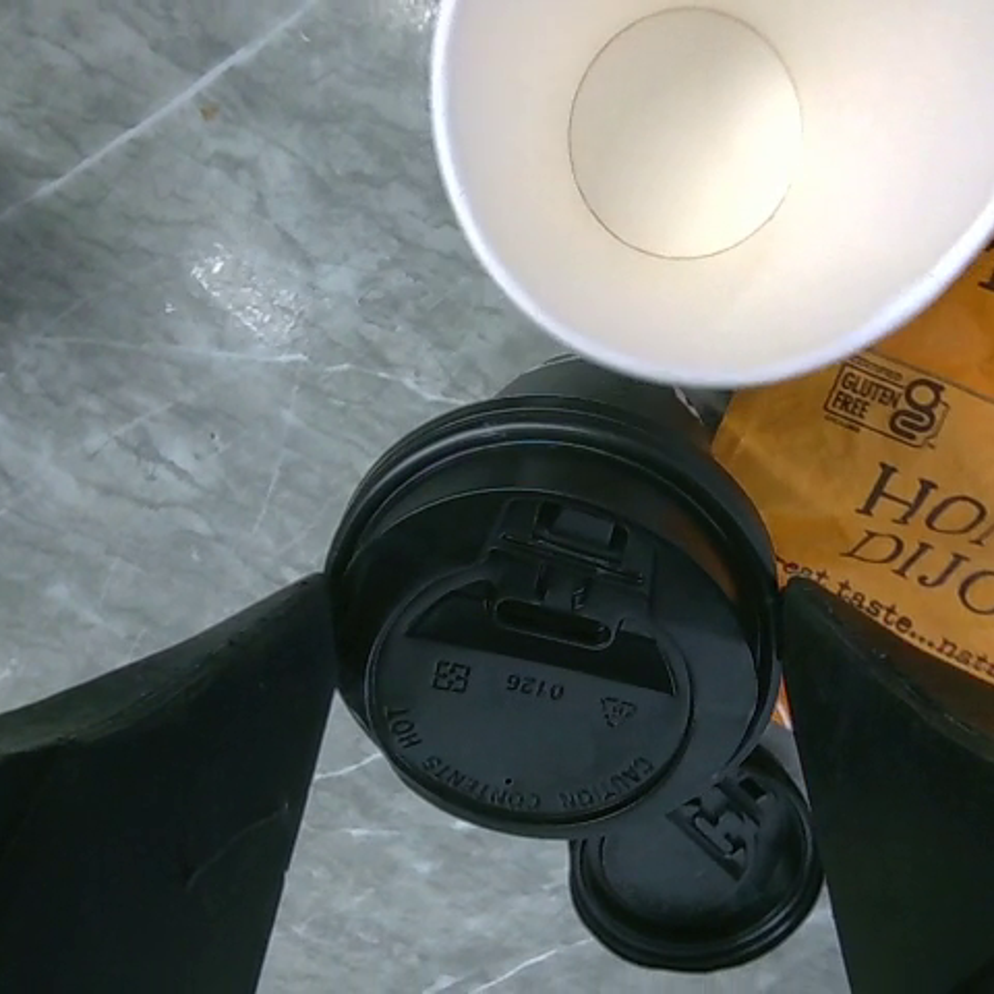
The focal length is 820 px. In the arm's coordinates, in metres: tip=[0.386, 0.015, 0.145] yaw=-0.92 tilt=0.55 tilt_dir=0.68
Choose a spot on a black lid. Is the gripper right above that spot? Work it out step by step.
Black lid: at (698, 889)
Going straight down, the gripper lands at: (557, 593)
Offset right in the picture ≈ 0.045 m
Offset up in the picture ≈ -0.176 m
Picture right, in the arm's axes = (cos(yaw), sin(yaw)) = (cos(-0.92), sin(-0.92)) = (0.606, -0.796)
Picture up, in the arm's axes = (-sin(yaw), cos(yaw)) = (0.796, 0.606)
Move = offset right × picture right + offset up × picture up = 0.045 × (0.606, -0.796) + (-0.176) × (0.796, 0.606) = (-0.113, -0.142) m
Target = tip + move = (0.386, 0.015) + (-0.113, -0.142) = (0.273, -0.127) m
Distance to move = √((-0.113)² + (-0.142)²) = 0.181 m
Lined up (within 0.02 m)? 0.181 ≥ 0.02, so no
